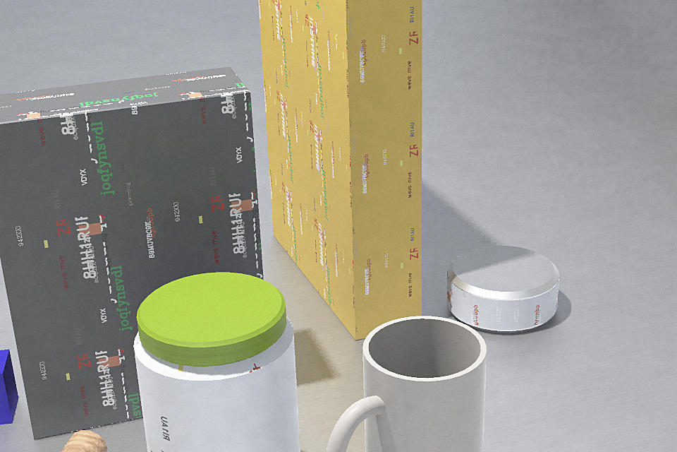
| closer to viewer the jar at (217, 366) vs the box at (116, 224) | jar |
| closer to viewer point (161, 400) vs the can at (502, 289) | point (161, 400) |
| closer to viewer point (541, 60) vs point (110, 408) | point (110, 408) |
